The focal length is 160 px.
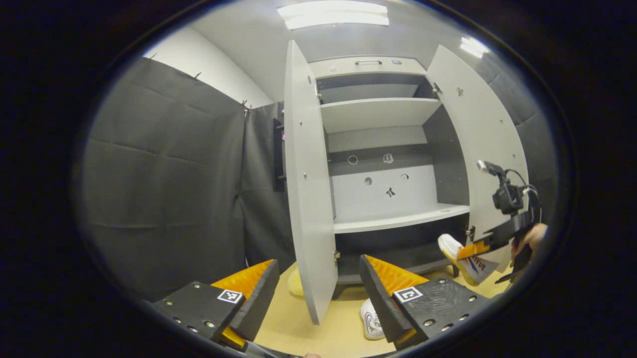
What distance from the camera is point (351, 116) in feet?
2.021

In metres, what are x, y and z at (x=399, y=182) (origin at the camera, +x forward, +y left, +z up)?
(0.662, -0.371, -0.013)

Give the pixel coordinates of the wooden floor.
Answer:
(308, 328)

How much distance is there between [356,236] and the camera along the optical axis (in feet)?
2.190

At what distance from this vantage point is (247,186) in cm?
94.0

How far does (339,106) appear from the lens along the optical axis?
1.785 feet

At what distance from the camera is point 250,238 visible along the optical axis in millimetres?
894

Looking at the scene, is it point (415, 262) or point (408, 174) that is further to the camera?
point (408, 174)

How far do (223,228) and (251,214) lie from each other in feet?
0.779

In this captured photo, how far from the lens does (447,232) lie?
0.523 metres

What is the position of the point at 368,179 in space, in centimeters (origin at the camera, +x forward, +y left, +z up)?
(71.0, -23.2, 0.5)

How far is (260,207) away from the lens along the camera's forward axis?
90.2 cm

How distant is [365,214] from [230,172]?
2.871 ft

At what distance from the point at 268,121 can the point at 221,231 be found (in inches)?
35.74

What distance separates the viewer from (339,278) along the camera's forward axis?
1.421ft

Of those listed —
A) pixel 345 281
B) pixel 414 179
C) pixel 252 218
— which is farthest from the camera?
pixel 252 218

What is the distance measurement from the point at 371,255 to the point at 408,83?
3.043 ft

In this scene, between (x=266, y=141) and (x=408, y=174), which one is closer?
(x=408, y=174)

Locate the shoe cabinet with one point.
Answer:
(388,149)
